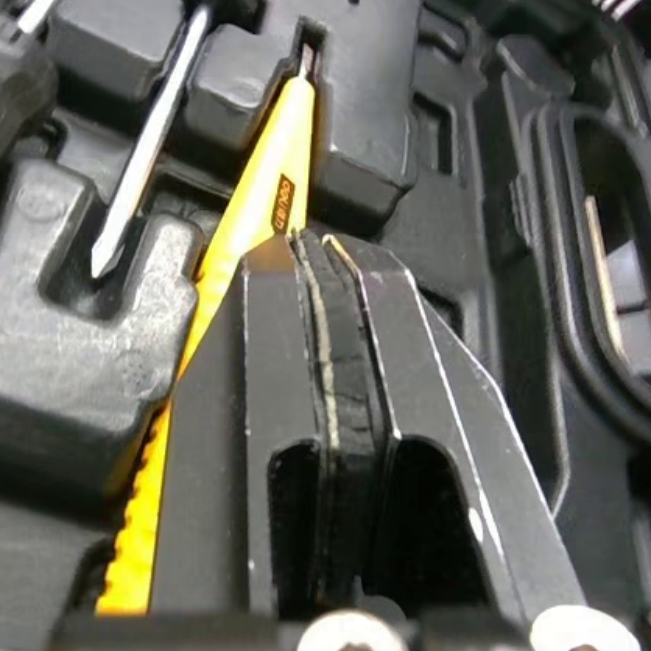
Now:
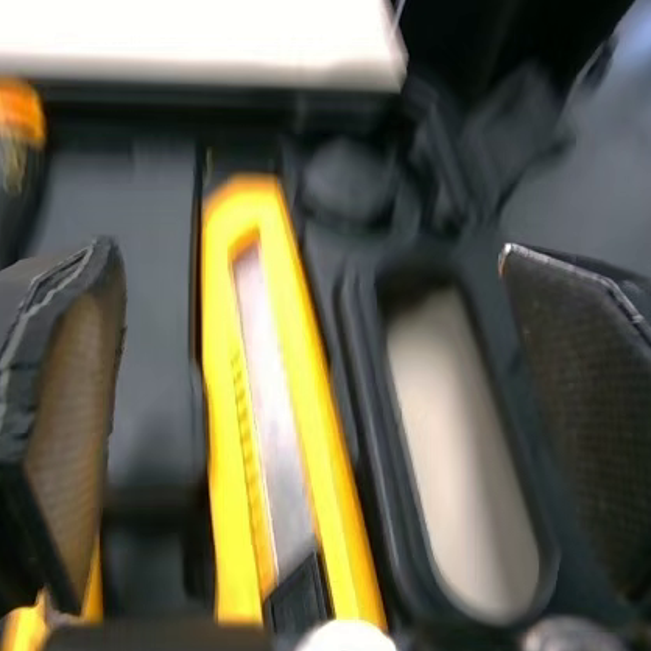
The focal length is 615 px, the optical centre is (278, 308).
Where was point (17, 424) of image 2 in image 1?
on the gripper
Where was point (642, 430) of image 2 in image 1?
on the gripper
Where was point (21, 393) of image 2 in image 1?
on the gripper
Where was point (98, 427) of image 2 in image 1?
on the gripper
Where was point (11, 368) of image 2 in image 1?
on the gripper
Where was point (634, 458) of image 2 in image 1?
on the gripper
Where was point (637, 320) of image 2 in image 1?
on the gripper
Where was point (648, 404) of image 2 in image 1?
on the gripper
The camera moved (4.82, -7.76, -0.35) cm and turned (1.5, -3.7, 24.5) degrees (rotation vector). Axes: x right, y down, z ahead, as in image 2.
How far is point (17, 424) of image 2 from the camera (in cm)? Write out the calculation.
In image 1: it moves with the camera, so can't triangulate
Depth by eye ≈ 5.7 cm
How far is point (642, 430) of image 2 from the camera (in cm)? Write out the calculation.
In image 1: it moves with the camera, so can't triangulate
Depth by eye ≈ 6.6 cm
